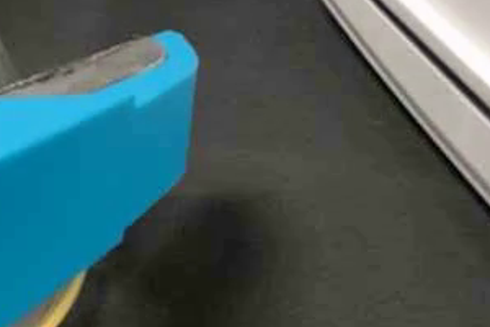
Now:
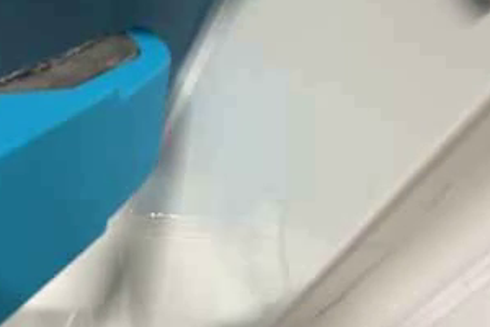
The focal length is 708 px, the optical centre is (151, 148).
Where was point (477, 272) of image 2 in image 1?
out of view
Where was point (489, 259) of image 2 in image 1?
out of view
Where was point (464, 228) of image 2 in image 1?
out of view
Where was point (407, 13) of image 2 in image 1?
out of view
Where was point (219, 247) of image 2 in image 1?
out of view
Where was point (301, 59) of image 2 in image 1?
out of view
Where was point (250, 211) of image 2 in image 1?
out of view
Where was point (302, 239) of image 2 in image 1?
out of view
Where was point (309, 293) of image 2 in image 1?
out of view
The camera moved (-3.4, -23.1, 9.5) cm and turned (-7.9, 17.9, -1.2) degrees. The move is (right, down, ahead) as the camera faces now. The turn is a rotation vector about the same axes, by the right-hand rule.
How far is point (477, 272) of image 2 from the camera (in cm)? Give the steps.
In image 1: out of view, so can't triangulate
Depth ≈ 10.1 cm
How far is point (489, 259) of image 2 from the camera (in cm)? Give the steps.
In image 1: out of view, so can't triangulate
Depth ≈ 9.9 cm
